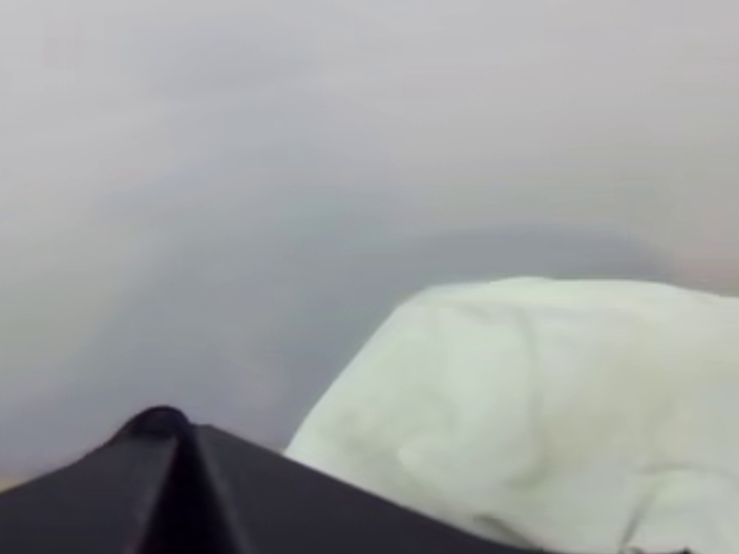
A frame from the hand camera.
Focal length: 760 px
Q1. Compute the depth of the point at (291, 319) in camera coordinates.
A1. 55.4 cm, roughly.

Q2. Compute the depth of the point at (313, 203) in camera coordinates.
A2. 49.6 cm, roughly.

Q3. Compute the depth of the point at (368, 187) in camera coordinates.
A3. 49.9 cm, roughly.

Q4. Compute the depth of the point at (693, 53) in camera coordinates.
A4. 49.4 cm, roughly.

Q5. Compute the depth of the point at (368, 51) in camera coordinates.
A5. 43.8 cm, roughly.

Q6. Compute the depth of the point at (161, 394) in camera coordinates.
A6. 57.1 cm, roughly.

